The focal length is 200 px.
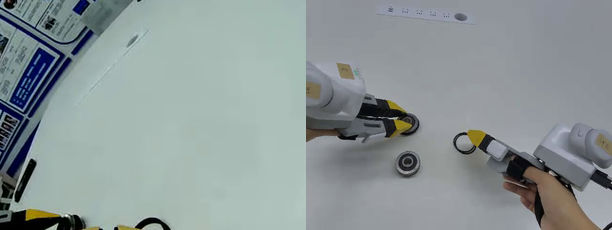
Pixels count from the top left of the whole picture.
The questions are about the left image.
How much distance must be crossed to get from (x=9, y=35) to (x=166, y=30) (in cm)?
228.9

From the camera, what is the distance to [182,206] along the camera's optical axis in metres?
0.14

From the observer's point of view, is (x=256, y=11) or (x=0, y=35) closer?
(x=256, y=11)

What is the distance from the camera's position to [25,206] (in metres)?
0.41

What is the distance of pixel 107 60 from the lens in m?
0.54

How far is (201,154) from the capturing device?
154mm

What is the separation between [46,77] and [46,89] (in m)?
0.17

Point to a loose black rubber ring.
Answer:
(154, 227)

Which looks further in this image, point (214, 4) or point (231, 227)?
point (214, 4)

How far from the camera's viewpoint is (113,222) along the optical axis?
0.568ft

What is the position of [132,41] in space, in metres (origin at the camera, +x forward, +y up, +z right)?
(0.467, 0.179, -0.043)

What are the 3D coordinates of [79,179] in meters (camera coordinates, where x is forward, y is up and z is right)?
(0.275, -0.096, -0.108)

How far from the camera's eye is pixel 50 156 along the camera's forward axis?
459mm

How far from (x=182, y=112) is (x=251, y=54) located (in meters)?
0.09

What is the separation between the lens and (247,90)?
15.3 centimetres

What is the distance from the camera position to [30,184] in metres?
0.47

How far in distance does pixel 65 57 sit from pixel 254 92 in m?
2.33

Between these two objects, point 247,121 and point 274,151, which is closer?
point 274,151
